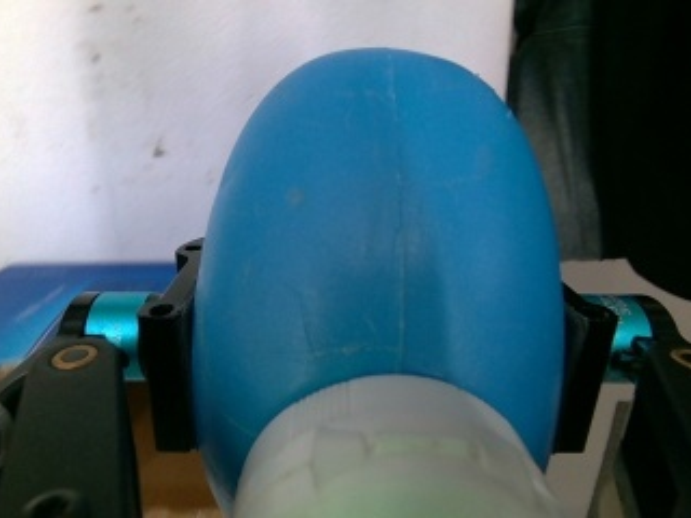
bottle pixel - (374, 249)
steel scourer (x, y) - Not in view
